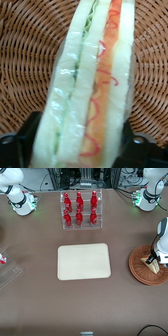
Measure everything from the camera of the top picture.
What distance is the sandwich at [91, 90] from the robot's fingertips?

1.6 in

